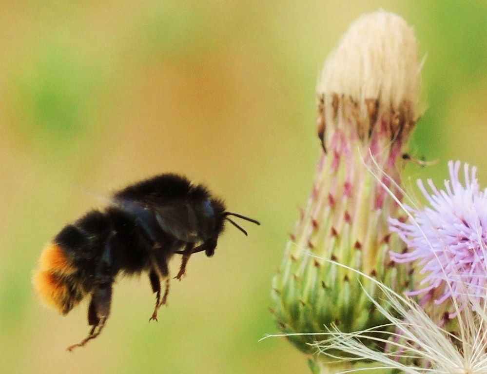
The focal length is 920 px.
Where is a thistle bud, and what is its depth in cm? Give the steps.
Location: (350, 186)
Endpoints: (321, 364), (386, 12)
Span in the image = √((386 − 321)² + (364 − 12)²) = 358 px
Physical span ≈ 2.3 cm
Distance = focal length × physical span / span in the image = 920 × 2.3 / 358 = 5.9 cm
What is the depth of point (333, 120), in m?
0.06
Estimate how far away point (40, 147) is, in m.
0.08
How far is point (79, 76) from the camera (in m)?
0.08
